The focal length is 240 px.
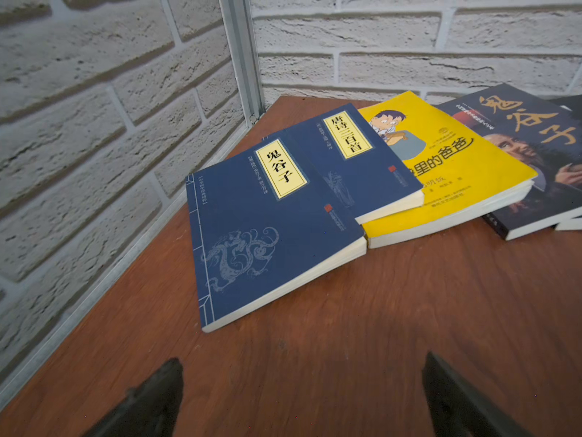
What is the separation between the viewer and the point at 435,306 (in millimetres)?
168

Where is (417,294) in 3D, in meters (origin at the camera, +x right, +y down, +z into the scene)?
(0.094, 0.053, 0.176)

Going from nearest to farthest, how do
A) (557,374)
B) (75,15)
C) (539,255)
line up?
(557,374), (539,255), (75,15)

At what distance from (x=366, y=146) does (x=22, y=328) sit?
0.34 metres

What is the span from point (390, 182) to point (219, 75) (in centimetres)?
31.1

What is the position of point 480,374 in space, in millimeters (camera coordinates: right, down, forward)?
(113, 87, 137)

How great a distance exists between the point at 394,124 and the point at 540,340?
0.23 m

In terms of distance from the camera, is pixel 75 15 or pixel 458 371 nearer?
pixel 458 371

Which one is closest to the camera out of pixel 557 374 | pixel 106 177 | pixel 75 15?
pixel 557 374

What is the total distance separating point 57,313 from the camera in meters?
0.23

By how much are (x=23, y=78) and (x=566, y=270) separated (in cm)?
42.3

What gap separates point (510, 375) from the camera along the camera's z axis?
0.14 meters

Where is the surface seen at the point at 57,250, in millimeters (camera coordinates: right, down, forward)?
(-205, 26, 228)

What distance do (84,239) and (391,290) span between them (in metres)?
0.28

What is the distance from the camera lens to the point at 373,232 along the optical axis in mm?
201

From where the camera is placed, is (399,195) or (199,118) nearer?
(399,195)

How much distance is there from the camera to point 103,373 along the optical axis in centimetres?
17.4

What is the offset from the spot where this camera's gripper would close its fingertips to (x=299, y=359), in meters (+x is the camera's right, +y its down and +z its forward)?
(0.000, 0.034, 0.064)

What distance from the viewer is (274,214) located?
224 mm

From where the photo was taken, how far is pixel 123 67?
25.4 centimetres

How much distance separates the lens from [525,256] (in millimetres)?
183

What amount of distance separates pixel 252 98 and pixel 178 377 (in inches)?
17.14

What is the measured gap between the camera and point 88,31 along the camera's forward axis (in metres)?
0.22

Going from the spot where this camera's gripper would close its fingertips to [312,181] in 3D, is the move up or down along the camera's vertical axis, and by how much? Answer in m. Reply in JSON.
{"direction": "up", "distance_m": 0.085}

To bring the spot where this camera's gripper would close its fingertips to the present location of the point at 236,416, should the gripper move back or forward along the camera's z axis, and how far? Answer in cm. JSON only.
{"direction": "forward", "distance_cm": 4.8}

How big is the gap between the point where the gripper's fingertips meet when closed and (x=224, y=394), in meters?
0.09

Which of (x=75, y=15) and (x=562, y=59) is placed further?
(x=562, y=59)
